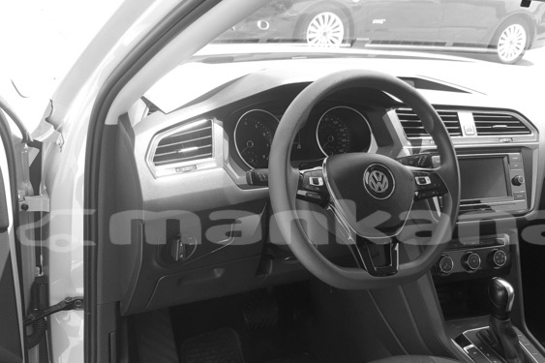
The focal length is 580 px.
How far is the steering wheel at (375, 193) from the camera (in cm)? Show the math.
Opposite edges: (364, 70), (364, 290)
True size ≈ 38.1 cm
Size in the image = 290 − 70 = 220 px
Depth = focal length × true size / size in the image = 580 × 38.1 / 220 = 100.4 cm
